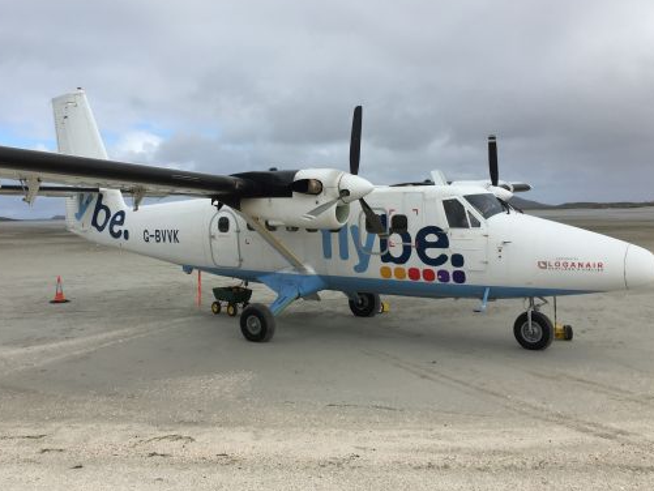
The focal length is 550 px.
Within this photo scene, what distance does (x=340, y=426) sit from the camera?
5.72 metres

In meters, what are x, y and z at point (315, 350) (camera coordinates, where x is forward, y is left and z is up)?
(9.04, 0.20, -1.72)

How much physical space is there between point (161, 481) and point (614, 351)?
7273mm

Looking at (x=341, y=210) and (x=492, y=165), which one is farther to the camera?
(x=492, y=165)

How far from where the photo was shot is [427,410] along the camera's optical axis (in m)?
6.24

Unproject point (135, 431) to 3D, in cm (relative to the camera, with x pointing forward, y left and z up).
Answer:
(558, 198, -191)

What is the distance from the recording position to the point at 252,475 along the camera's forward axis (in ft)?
14.9

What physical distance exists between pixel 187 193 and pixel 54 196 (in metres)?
5.51

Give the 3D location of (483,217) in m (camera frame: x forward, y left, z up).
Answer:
(9.00, -2.52, 0.46)

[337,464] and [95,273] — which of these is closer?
[337,464]

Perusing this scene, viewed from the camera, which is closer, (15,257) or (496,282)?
(496,282)

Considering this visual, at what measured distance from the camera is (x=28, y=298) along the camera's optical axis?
14583 millimetres

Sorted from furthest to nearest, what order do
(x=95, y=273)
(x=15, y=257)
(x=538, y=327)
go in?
(x=15, y=257) → (x=95, y=273) → (x=538, y=327)

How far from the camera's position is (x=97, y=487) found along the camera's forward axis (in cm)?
428

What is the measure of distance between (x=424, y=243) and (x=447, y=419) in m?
3.93

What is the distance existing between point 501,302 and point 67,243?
3372cm

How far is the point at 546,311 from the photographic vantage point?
12138 millimetres

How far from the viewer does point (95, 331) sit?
1058 centimetres

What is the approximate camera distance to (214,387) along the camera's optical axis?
23.2ft

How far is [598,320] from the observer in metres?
11.2

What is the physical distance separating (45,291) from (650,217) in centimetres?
7985

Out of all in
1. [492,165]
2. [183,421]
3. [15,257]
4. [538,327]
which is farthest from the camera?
[15,257]

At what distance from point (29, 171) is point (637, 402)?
7.90 metres
